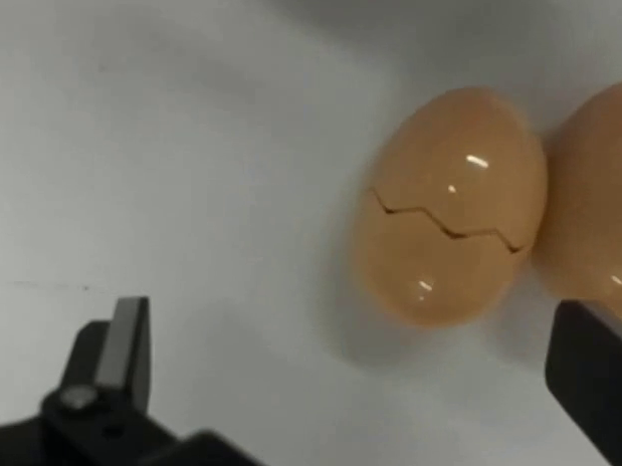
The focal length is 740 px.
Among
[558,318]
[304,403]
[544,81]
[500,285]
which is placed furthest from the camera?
[304,403]

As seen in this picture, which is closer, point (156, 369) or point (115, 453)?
point (115, 453)

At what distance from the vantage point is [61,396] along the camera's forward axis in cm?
11.2

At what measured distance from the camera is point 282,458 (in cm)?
24.4

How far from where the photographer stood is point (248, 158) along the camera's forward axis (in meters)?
0.217

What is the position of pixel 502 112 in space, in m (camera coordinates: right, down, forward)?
(0.045, -0.029, 0.185)

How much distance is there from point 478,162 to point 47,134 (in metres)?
0.121

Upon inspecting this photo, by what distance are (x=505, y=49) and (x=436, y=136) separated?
0.160 feet

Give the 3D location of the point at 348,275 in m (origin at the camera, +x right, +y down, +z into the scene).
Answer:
(0.011, 0.013, 0.229)

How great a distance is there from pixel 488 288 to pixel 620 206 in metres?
0.034

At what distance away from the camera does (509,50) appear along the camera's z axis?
0.216 metres

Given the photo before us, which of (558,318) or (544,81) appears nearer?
(558,318)

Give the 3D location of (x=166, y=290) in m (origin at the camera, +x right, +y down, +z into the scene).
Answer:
(-0.045, 0.018, 0.225)

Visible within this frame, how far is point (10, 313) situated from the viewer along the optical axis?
0.224 meters

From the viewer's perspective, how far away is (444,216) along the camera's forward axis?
0.179 meters

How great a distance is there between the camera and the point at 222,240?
8.77 inches

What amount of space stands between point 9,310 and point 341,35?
0.132 m

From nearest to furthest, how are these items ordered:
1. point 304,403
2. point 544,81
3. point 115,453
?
1. point 115,453
2. point 544,81
3. point 304,403

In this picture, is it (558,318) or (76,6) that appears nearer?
(558,318)

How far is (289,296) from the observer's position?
22.9cm

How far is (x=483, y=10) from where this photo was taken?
0.212 meters

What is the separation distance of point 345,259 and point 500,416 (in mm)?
73

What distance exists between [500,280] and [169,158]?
0.098 m
